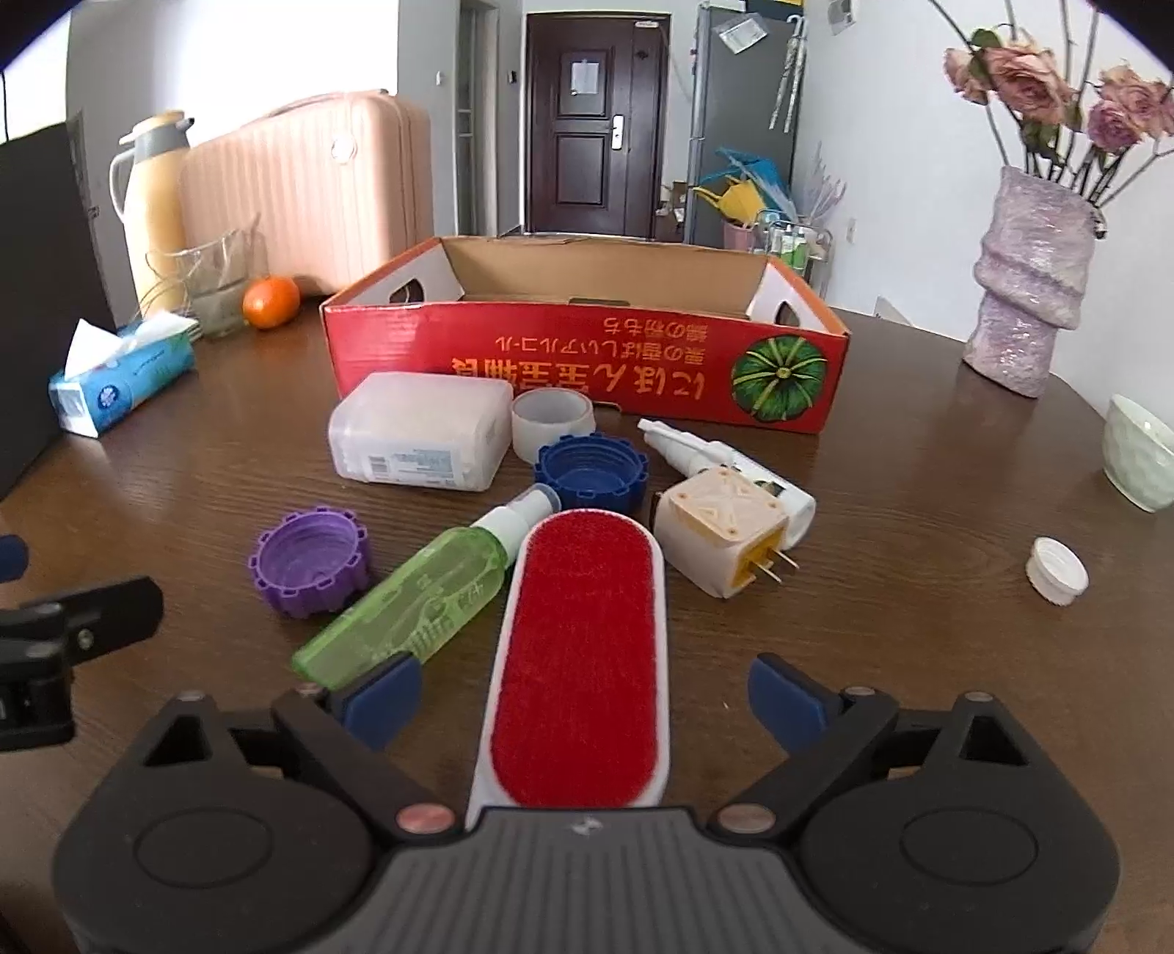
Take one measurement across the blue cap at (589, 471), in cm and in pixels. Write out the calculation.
True span: about 5.5 cm
Opposite edges: (533, 466), (649, 478)
Span in the image = sqrt((649 - 533)^2 + (478 - 466)^2) = 117 px
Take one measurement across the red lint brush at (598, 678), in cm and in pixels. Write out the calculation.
True span: about 5.5 cm
Opposite edges: (495, 660), (668, 691)
Span in the image = sqrt((668 - 495)^2 + (691 - 660)^2) = 176 px
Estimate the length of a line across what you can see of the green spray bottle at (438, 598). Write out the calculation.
True span: about 3.2 cm
Opposite edges: (407, 560), (462, 627)
Span in the image = sqrt((462 - 407)^2 + (627 - 560)^2) = 87 px
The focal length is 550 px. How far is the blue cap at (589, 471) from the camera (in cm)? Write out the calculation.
Distance from the camera = focal length * true span / span in the image = 550 * 5.5 / 117 = 25.9 cm
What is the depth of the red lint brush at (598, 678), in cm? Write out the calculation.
Distance from the camera = focal length * true span / span in the image = 550 * 5.5 / 176 = 17.2 cm
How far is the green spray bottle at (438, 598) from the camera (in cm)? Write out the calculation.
Distance from the camera = focal length * true span / span in the image = 550 * 3.2 / 87 = 20.2 cm
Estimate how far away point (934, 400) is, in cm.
39.8
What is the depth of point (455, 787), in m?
0.16
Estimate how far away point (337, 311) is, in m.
0.29
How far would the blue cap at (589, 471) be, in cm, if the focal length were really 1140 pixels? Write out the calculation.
Distance from the camera = focal length * true span / span in the image = 1140 * 5.5 / 117 = 53.6 cm
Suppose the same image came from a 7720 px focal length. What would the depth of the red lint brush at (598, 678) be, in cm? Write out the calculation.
Distance from the camera = focal length * true span / span in the image = 7720 * 5.5 / 176 = 241.2 cm
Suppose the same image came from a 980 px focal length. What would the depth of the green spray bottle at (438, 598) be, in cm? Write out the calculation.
Distance from the camera = focal length * true span / span in the image = 980 * 3.2 / 87 = 36.0 cm
